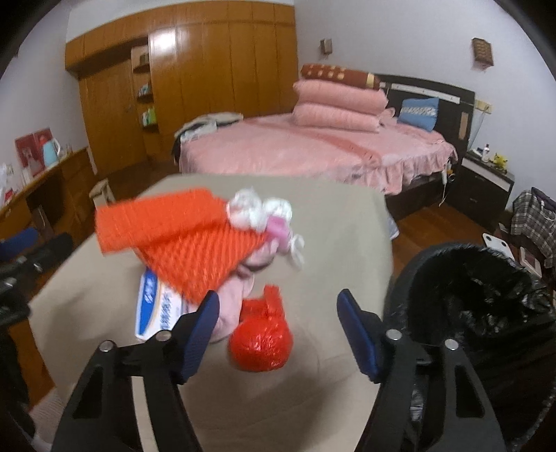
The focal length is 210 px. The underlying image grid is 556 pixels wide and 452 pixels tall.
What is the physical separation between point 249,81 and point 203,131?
2.03m

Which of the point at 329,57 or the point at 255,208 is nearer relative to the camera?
the point at 255,208

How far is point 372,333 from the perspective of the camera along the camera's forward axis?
0.07 m

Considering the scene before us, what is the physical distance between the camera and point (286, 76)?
2.84 meters

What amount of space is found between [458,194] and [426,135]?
533mm

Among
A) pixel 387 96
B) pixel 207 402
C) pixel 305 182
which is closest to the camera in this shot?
pixel 207 402

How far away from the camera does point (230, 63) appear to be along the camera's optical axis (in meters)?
2.33

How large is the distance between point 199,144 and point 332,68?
99.8 cm

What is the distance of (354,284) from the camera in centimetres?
23.4

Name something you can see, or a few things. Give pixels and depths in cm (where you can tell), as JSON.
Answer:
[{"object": "bin", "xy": [487, 299]}, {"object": "red bag", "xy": [261, 341], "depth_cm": 15.2}, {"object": "orange net", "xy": [195, 243]}]

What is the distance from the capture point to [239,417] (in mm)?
126

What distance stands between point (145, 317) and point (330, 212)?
1.033 feet

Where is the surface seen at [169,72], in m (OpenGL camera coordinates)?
(-1.501, 2.283, -1.995)

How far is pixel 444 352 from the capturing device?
0.177ft

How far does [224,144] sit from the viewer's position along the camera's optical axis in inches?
39.75

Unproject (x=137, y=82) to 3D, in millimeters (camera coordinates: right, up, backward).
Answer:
(-2061, 2275, -1978)

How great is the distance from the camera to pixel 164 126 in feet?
8.02

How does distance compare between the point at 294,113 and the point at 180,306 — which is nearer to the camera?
the point at 180,306
